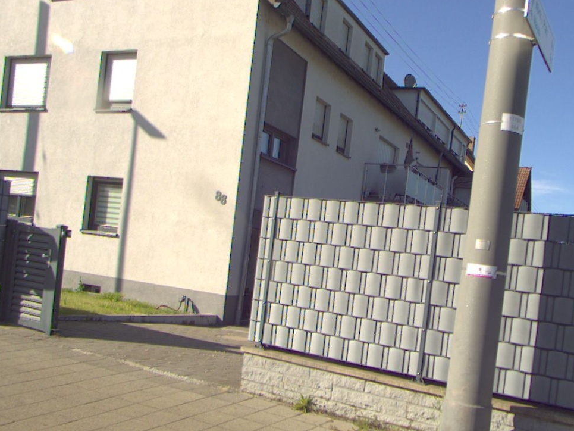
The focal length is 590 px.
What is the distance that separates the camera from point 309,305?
5488 millimetres

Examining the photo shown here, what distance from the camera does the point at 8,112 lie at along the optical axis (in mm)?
16704

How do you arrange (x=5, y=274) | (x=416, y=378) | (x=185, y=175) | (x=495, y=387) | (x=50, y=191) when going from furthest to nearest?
1. (x=50, y=191)
2. (x=185, y=175)
3. (x=5, y=274)
4. (x=416, y=378)
5. (x=495, y=387)

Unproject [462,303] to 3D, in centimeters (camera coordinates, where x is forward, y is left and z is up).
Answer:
(407, -126, -60)

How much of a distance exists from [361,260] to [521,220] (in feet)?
4.73

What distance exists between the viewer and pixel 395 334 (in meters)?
4.97

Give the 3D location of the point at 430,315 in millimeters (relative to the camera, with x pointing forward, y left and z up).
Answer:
(4802, -1211, -811)

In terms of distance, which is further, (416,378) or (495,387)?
(416,378)

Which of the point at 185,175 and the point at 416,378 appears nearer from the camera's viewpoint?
the point at 416,378

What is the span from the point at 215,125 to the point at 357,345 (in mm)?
9025

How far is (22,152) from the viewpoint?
16.3 metres

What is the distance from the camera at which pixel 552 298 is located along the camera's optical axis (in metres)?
4.31

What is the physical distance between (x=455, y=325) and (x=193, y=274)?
9.20 meters

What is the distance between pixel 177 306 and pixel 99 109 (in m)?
5.43

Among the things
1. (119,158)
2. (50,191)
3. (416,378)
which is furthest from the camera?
(50,191)

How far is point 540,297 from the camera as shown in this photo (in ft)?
14.2

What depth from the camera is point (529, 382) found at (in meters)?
4.29

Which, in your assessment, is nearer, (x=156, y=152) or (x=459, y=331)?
(x=459, y=331)

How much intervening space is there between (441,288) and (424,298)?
0.17 m

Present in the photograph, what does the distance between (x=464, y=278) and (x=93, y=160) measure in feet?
40.0

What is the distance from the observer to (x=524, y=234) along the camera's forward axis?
445 centimetres

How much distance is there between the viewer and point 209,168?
13.3 metres

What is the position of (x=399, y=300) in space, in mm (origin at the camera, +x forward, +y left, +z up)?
(4975, -974, -703)
